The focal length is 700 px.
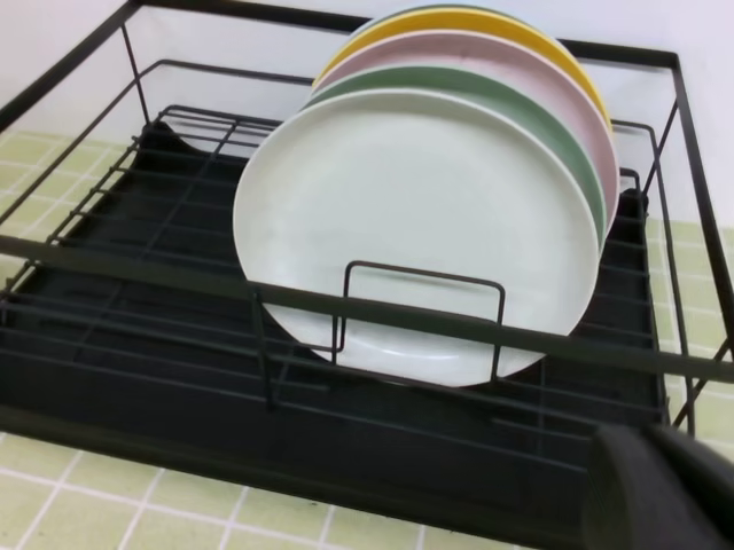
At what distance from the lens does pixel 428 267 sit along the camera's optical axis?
14.59 inches

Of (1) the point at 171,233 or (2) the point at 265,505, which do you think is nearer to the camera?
(2) the point at 265,505

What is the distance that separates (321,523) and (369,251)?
0.14m

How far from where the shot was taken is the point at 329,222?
37.1cm

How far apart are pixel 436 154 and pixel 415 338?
0.11 metres

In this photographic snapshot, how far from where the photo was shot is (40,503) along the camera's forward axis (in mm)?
360

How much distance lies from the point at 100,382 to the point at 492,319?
227 mm

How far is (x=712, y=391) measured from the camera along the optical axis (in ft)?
1.42

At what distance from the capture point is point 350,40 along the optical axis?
375 millimetres

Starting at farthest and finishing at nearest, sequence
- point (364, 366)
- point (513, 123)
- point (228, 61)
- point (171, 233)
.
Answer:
point (228, 61)
point (171, 233)
point (364, 366)
point (513, 123)

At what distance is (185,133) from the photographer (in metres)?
0.60

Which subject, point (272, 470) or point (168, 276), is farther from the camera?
point (272, 470)

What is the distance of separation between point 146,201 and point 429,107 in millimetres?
298

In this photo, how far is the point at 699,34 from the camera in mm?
472

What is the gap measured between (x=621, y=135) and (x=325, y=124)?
0.982ft

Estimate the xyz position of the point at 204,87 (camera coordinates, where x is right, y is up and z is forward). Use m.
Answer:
(-0.127, 0.175, 0.590)

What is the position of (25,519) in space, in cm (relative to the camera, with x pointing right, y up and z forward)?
(-16.6, -11.3, 35.3)

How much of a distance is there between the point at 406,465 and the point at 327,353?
8.0cm

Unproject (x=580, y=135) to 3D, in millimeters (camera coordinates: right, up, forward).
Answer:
(111, 79, 345)

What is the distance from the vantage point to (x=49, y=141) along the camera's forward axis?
2.104ft

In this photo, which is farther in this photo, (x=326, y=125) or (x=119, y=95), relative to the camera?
(x=119, y=95)

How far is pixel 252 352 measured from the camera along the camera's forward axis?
0.42 meters

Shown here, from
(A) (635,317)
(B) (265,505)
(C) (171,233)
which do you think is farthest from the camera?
(C) (171,233)
